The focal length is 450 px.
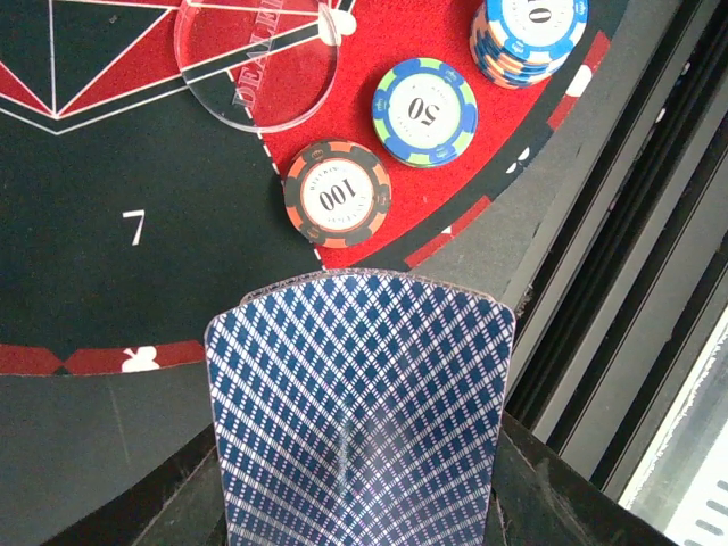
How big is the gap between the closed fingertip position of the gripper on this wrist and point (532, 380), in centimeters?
13.9

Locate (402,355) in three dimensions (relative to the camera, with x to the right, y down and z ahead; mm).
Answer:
(6, 14, 78)

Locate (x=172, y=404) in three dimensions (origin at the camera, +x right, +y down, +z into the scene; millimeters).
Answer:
(-80, 53, 184)

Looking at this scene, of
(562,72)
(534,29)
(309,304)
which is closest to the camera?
(309,304)

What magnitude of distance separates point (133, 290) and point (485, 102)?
0.16 meters

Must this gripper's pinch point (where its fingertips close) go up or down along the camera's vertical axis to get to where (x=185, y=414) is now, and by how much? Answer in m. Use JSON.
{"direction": "down", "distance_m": 0.025}

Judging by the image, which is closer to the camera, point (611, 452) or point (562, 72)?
point (562, 72)

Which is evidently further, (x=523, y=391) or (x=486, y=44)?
(x=523, y=391)

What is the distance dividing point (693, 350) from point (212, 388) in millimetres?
229

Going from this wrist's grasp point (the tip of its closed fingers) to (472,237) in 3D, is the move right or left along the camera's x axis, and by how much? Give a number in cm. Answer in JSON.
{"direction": "right", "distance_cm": 4.6}

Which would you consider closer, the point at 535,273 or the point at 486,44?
the point at 486,44

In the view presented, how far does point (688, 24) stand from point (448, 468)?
225 millimetres

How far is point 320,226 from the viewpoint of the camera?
16.9 centimetres

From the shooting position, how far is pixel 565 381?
0.20m

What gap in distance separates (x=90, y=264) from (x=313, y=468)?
0.459ft

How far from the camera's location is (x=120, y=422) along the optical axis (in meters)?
0.18

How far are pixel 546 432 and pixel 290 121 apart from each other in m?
0.18

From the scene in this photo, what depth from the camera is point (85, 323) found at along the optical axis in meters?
0.17

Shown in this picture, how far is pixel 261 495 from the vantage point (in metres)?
0.08

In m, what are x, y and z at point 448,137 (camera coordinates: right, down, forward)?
(0.032, -0.054, 0.172)

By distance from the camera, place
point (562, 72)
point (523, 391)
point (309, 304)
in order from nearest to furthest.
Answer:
point (309, 304) → point (562, 72) → point (523, 391)

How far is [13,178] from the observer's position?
0.17 meters

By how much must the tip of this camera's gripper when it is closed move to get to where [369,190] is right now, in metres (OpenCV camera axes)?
(0.001, -0.066, 0.074)

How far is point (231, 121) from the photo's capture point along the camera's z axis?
172mm

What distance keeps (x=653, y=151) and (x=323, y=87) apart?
151 mm

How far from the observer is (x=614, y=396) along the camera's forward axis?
209mm

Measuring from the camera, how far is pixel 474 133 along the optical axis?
0.19 metres
